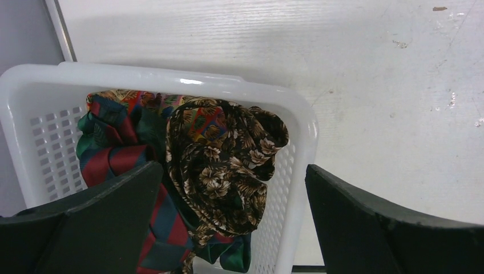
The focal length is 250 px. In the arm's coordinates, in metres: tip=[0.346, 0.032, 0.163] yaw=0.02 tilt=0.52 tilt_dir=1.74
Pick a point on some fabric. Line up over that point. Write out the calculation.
Fabric: at (226, 138)
Spot straight below the gripper: (243, 126)
Offset right in the image ≈ -0.018 m
Offset up in the image ≈ -0.019 m
Image right, in the arm's axes = (cos(yaw), sin(yaw)) = (cos(0.02), sin(0.02)) = (1.000, 0.020)
Image up, in the arm's axes = (-sin(yaw), cos(yaw)) = (-0.020, 1.000)
Move = offset right · image right + offset up · image up = -0.018 · (1.000, 0.020) + (-0.019) · (-0.020, 1.000) = (-0.018, -0.019) m
Target = tip + move = (0.346, 0.032) + (-0.018, -0.019) = (0.328, 0.013) m
Distance to move = √((-0.018)² + (-0.019)²) = 0.026 m
Lined up already (within 0.02 m)? 0.026 ≥ 0.02, so no
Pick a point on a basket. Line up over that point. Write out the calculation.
Basket: at (44, 91)
Spot straight below the gripper: (243, 126)
Offset right in the image ≈ -0.174 m
Offset up in the image ≈ 0.032 m
Image right, in the arm's axes = (cos(yaw), sin(yaw)) = (cos(0.02), sin(0.02)) = (1.000, 0.020)
Image up, in the arm's axes = (-sin(yaw), cos(yaw)) = (-0.020, 1.000)
Move = offset right · image right + offset up · image up = -0.174 · (1.000, 0.020) + 0.032 · (-0.020, 1.000) = (-0.175, 0.029) m
Target = tip + move = (0.346, 0.032) + (-0.175, 0.029) = (0.171, 0.061) m
Distance to move = √((-0.175)² + 0.029²) = 0.177 m
Lined up already (within 0.02 m)? 0.177 ≥ 0.02, so no
